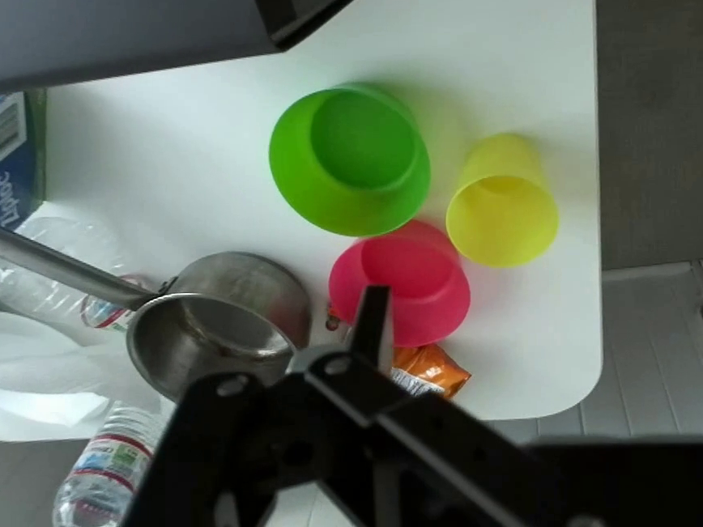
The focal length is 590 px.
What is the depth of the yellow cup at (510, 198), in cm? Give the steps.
Real size ≈ 9.7 cm
Edges: (486, 264), (530, 144)
Size in the image = √((530 - 486)² + (264 - 144)²) = 128 px
Depth = focal length × real size / size in the image = 590 × 9.7 / 128 = 44.7 cm
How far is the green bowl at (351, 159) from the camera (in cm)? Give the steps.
Real size ≈ 11.5 cm
Edges: (330, 88), (367, 236)
Size in the image = √((367 - 330)² + (236 - 88)²) = 153 px
Depth = focal length × real size / size in the image = 590 × 11.5 / 153 = 44.3 cm
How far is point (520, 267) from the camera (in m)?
0.52
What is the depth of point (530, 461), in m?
0.08
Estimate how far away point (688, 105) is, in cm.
120.3
